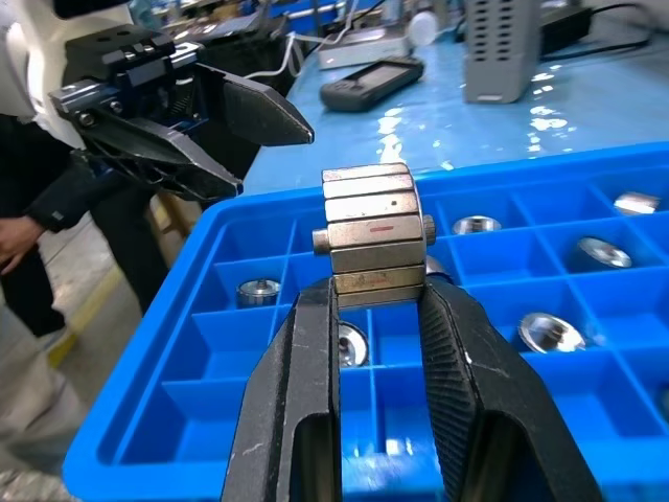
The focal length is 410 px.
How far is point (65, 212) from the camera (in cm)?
83.2
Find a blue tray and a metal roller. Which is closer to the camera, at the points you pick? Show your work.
Blue tray: pixel (154, 439), depth ≈ 19.2 cm
Metal roller: pixel (377, 235), depth ≈ 9.8 cm
Depths: 9.8 < 19.2
Closer to the camera: metal roller
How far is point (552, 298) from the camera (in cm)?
22.4
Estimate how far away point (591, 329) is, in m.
0.20
